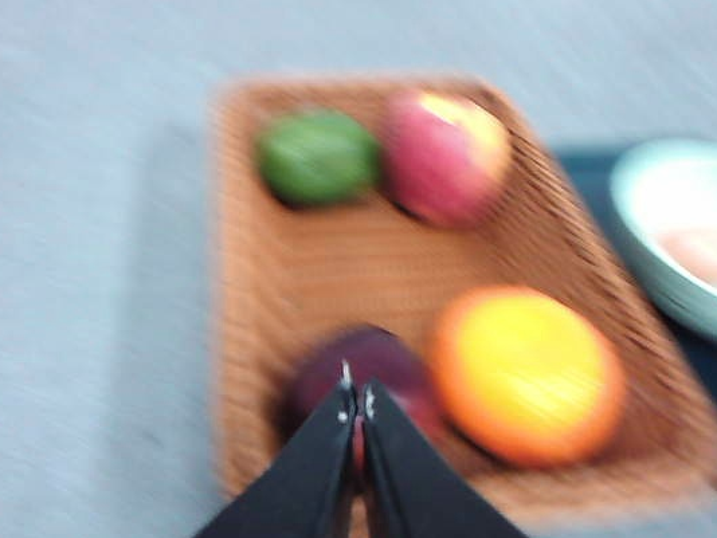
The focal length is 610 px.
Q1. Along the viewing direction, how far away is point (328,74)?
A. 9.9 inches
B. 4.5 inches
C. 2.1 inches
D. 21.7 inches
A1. D

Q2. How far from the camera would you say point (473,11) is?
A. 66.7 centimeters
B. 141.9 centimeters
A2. A

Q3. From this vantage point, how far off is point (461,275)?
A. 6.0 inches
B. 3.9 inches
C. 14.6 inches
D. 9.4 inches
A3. C

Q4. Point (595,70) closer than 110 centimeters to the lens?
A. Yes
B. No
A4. A

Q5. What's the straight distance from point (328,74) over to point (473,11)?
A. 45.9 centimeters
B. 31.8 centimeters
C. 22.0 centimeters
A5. C

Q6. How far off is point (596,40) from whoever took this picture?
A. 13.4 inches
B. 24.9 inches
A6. B

